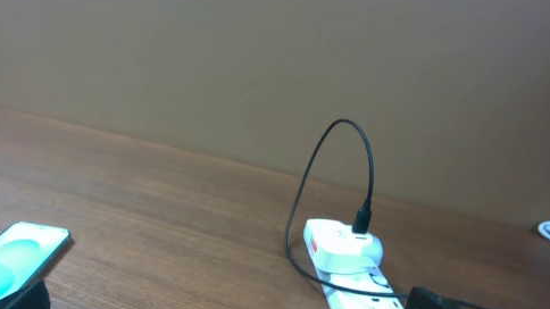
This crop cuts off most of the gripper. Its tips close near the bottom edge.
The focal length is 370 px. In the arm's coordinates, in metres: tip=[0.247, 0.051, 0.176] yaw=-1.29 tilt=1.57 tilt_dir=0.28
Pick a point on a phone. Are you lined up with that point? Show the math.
Phone: at (9, 261)
Spot straight below the gripper: below the image
Offset right in the image ≈ -0.189 m
Offset up in the image ≈ 0.208 m
Image right, in the arm's axes = (cos(yaw), sin(yaw)) = (cos(-1.29), sin(-1.29)) = (0.277, -0.961)
Image up, in the arm's axes = (-sin(yaw), cos(yaw)) = (0.961, 0.277)
Move = offset right * image right + offset up * image up = -0.189 * (0.277, -0.961) + 0.208 * (0.961, 0.277) = (0.148, 0.239) m
Goal = tip + move = (0.247, 0.051) + (0.148, 0.239) = (0.395, 0.290) m
Distance to move = sqrt(0.148^2 + 0.239^2) = 0.281 m
Lined up (within 0.02 m)? 0.281 >= 0.02, so no
